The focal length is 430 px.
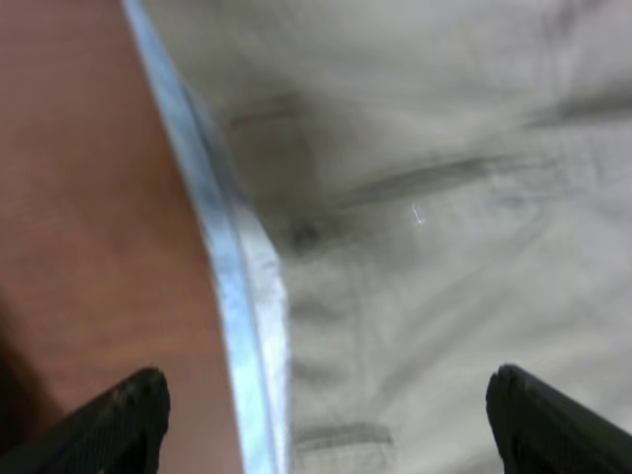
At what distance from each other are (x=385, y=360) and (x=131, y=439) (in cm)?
17.4

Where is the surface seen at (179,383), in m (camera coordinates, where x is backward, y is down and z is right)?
(-0.231, 0.079, -0.073)

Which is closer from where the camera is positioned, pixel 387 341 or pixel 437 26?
pixel 387 341

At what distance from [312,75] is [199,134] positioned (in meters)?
0.077

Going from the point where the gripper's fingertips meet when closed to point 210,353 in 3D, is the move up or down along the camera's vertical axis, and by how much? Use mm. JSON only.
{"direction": "down", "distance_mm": 29}

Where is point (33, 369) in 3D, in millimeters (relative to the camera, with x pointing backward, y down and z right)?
(-230, 70, -150)

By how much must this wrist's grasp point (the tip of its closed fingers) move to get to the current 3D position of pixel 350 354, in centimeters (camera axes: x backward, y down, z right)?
(-14.0, 3.1, 1.7)

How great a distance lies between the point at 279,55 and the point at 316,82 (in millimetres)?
28

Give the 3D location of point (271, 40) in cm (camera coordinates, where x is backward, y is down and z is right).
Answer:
(-26.3, -12.1, -2.7)

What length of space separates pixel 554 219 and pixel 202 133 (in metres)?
0.215

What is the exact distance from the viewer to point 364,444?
229 mm

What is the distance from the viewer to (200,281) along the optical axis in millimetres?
240

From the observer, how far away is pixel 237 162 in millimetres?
251

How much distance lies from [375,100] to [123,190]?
0.157 m

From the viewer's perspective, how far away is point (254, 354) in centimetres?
23.4

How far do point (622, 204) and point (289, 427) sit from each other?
0.236 metres

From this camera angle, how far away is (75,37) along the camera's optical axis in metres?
0.261

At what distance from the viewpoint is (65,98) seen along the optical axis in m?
0.254

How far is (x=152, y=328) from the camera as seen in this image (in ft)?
0.772

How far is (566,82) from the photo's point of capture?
264 mm

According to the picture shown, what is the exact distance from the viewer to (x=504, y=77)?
0.263m

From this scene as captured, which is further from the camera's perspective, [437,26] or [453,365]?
[437,26]

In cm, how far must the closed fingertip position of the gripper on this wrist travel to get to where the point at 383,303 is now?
14.9

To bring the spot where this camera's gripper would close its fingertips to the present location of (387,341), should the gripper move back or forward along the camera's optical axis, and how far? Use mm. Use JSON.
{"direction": "forward", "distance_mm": 142}
